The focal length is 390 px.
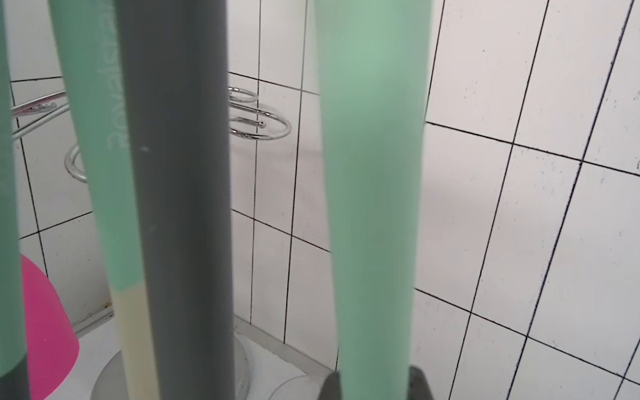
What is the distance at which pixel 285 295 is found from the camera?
50.8 cm

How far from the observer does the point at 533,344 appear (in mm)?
346

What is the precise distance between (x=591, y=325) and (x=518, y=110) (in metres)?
0.181

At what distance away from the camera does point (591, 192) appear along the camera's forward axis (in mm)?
279

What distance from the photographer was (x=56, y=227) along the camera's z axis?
1.759 ft

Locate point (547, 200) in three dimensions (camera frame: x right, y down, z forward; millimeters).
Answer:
(188, 0, 302)

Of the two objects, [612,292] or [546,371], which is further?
[546,371]

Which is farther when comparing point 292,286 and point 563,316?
point 292,286

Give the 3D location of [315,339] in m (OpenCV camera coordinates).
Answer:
(-0.002, 0.157, 0.499)

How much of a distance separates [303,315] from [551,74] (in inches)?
14.54

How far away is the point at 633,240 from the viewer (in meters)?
0.272

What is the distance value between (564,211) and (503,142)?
0.071m

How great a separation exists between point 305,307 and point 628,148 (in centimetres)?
37.2

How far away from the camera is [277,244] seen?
49.0 centimetres

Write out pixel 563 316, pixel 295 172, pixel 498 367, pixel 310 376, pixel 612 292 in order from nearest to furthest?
pixel 612 292, pixel 563 316, pixel 498 367, pixel 295 172, pixel 310 376

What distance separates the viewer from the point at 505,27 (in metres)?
0.278

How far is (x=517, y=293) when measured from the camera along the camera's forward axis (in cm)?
34.0

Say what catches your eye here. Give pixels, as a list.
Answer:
- spatula (367, 120)
